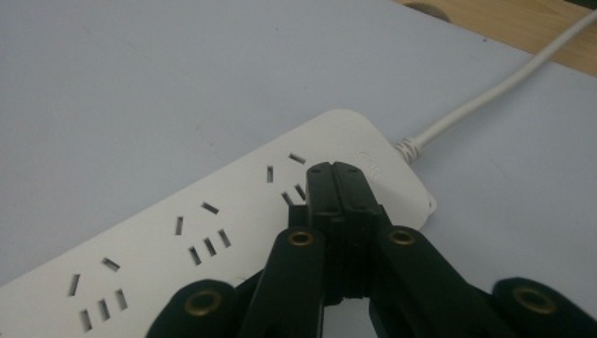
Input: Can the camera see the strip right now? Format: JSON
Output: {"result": true}
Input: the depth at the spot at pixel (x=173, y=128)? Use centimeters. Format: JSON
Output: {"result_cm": 17.8}
